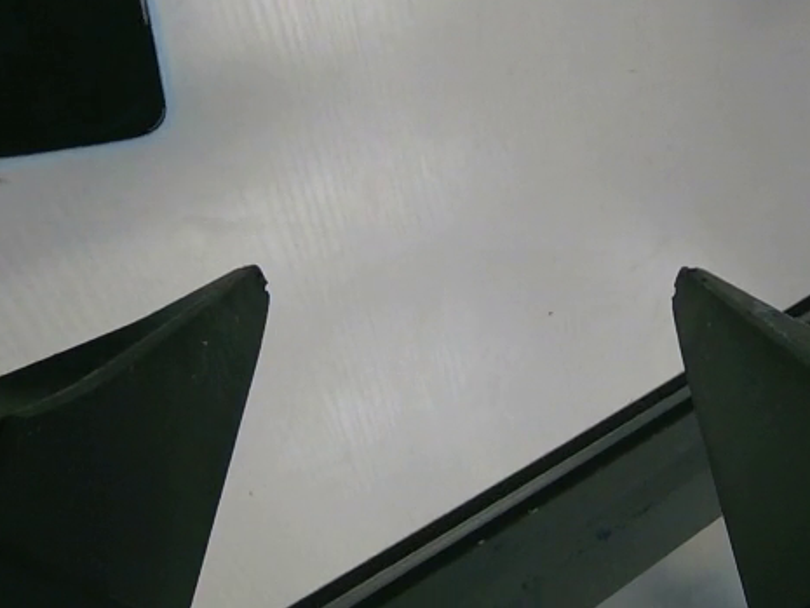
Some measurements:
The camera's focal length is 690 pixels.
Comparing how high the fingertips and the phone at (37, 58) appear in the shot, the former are lower.
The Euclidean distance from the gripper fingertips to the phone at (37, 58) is 0.177 m.
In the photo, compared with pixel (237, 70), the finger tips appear lower.
